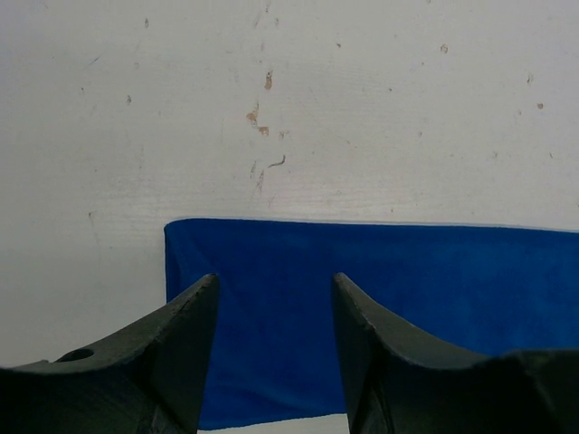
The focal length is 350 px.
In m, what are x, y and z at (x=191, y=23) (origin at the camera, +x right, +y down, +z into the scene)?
(-0.081, -0.153, 0.273)

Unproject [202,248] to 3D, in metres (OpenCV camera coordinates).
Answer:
(-0.070, 0.021, 0.265)

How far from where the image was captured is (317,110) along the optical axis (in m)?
0.29

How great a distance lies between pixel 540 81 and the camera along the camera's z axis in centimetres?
32.7

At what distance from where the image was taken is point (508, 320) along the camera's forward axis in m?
0.30

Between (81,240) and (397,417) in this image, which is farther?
(81,240)

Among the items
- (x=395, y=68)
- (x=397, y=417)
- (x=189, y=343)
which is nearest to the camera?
(x=397, y=417)

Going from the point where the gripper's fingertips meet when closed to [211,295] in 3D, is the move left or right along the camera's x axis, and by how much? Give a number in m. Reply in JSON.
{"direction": "left", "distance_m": 0.023}

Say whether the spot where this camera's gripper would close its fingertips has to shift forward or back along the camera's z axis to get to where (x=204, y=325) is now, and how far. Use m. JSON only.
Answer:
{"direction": "back", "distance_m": 0.029}

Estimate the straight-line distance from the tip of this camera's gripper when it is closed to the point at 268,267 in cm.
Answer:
12.6

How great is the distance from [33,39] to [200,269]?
20.6cm

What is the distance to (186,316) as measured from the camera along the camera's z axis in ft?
0.32

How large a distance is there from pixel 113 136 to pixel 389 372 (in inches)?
10.29

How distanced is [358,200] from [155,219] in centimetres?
15.9

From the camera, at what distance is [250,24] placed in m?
0.28

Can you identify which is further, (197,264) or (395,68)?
(395,68)

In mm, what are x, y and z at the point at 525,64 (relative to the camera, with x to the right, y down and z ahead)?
(215, -145, 326)

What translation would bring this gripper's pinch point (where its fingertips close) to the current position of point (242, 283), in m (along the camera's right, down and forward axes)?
(-0.032, 0.024, 0.120)

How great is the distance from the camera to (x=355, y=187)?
0.950ft

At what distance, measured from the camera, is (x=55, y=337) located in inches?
9.62

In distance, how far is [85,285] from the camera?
250 mm

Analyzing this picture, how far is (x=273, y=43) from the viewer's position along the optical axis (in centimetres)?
28.4

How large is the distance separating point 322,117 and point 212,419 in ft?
0.81

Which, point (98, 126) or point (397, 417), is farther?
point (98, 126)

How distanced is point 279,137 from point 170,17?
12.5 cm

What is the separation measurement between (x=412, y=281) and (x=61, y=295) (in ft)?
0.87

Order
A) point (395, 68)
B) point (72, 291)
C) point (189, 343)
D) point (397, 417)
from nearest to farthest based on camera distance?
point (397, 417), point (189, 343), point (72, 291), point (395, 68)
